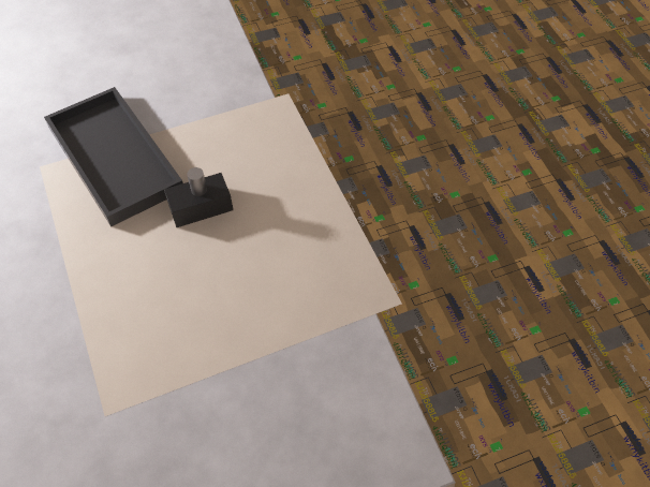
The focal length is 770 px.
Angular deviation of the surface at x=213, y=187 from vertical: 90°
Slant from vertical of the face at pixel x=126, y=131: 90°
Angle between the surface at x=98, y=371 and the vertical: 89°
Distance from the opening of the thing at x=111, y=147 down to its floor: 0.7 in
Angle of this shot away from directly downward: 35°
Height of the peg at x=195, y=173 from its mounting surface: 1.5 in
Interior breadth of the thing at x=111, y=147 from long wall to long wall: 4.2 in
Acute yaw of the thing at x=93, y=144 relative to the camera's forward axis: 32°
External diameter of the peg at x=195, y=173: 0.9 in
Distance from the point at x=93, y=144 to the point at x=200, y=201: 9.1 in
